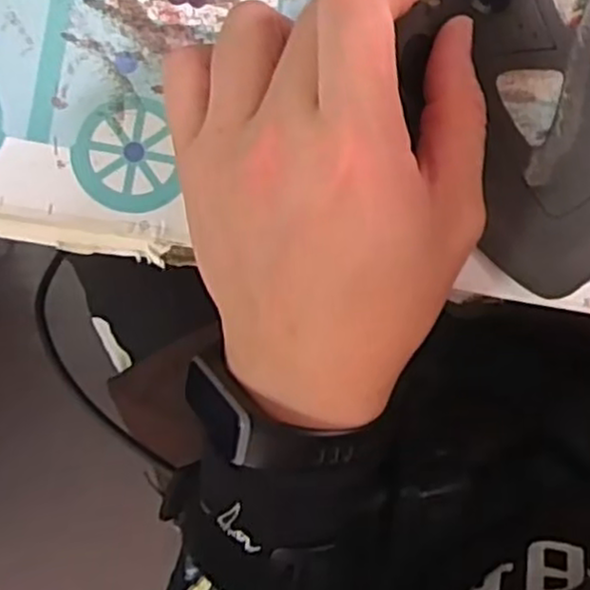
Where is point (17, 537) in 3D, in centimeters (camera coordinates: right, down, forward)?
(-44.2, 37.5, 127.5)

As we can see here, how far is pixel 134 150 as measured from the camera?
25.9 centimetres

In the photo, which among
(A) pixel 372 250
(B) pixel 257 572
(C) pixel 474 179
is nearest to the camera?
(A) pixel 372 250

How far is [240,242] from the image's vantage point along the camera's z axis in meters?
0.23

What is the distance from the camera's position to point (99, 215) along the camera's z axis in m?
0.26

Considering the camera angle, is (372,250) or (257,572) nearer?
(372,250)

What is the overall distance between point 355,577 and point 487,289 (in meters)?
0.11

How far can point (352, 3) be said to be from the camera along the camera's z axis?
190 millimetres

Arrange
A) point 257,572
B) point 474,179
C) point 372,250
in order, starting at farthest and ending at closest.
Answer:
1. point 257,572
2. point 474,179
3. point 372,250

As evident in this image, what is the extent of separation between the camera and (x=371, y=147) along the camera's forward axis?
7.82 inches

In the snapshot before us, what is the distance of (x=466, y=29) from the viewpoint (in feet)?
0.78

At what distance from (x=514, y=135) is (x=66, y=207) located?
0.540 feet

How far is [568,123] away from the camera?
0.26 metres

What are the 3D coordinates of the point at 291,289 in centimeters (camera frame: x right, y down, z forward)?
(-0.1, -0.3, 22.9)

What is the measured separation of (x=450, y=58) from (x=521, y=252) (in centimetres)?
7.7

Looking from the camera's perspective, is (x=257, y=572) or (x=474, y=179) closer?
(x=474, y=179)

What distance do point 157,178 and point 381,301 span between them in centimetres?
9.4

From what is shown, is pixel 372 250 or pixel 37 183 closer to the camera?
pixel 372 250

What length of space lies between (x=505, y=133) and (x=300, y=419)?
4.98 inches

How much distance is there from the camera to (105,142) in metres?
0.26

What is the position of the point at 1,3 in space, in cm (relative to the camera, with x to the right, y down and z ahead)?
(-10.1, -10.1, 24.5)

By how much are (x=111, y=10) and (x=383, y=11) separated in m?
0.11

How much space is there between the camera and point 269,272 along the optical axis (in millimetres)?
229
